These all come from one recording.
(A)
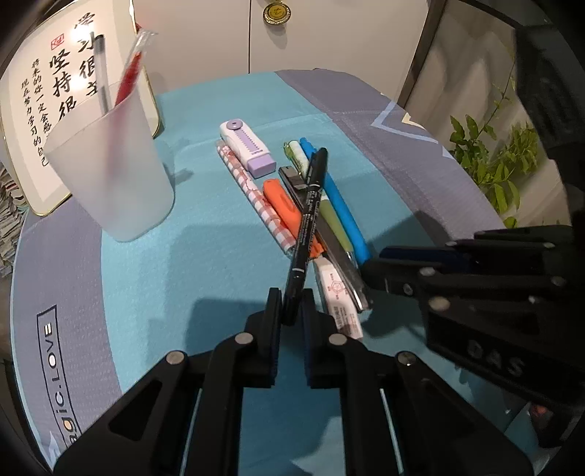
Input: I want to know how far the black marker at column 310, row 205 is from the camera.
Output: 14.1 centimetres
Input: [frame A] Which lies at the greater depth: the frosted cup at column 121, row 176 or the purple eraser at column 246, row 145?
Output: the purple eraser
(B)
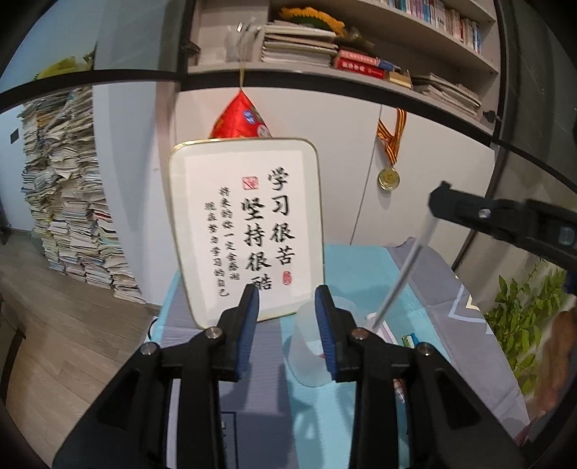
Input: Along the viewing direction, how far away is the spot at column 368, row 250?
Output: 46.0 centimetres
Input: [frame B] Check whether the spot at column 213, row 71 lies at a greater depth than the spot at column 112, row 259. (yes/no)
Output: no
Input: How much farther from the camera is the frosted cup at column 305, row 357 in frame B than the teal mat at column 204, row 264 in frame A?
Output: 5.1 centimetres
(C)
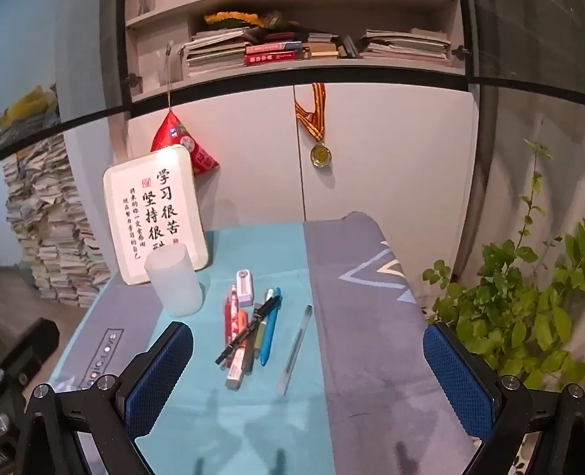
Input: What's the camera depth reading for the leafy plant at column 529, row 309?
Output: 41.1 centimetres
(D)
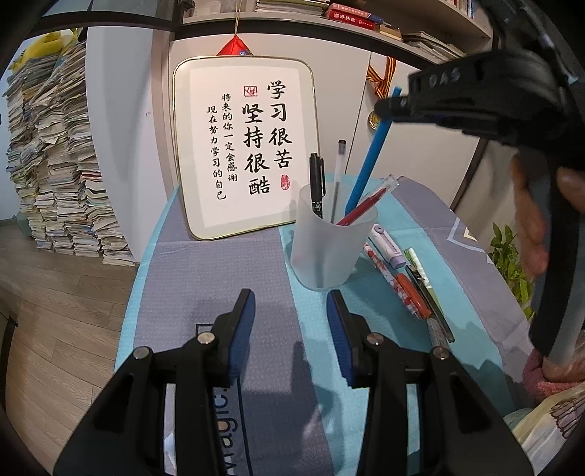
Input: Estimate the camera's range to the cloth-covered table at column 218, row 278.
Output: 23.7 centimetres
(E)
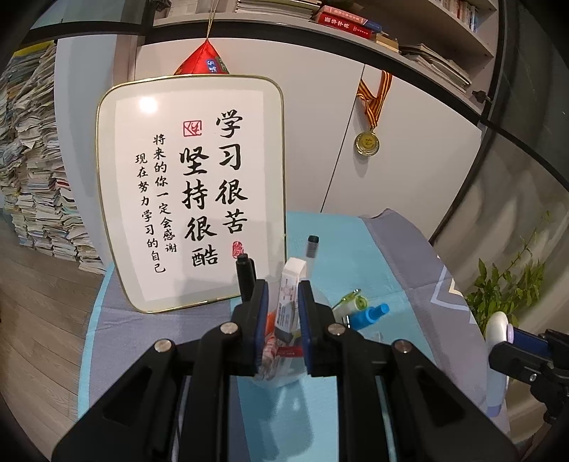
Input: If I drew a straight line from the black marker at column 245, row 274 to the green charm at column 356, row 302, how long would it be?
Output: 7.0 centimetres
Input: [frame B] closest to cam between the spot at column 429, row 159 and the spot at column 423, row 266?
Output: the spot at column 423, row 266
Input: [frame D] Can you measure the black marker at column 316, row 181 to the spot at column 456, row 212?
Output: 97.6 centimetres
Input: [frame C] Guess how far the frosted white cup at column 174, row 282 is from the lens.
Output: 36.8 centimetres
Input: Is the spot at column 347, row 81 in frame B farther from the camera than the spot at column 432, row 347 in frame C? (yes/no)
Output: yes
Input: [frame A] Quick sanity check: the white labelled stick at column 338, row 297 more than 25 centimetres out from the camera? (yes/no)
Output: no
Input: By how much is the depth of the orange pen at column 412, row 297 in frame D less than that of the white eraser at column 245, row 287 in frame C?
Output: 19.4 centimetres
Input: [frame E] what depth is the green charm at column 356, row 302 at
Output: 12.1 centimetres
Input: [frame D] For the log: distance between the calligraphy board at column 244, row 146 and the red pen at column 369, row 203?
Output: 16.8 centimetres
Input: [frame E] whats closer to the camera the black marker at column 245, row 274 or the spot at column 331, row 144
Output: the black marker at column 245, row 274
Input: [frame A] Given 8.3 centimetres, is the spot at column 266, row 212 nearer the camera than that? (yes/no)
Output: no
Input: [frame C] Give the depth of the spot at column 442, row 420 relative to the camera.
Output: 21.1 centimetres
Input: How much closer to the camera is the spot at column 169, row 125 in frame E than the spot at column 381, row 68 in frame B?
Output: 25.4 centimetres
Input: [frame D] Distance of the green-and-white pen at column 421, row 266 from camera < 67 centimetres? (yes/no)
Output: yes
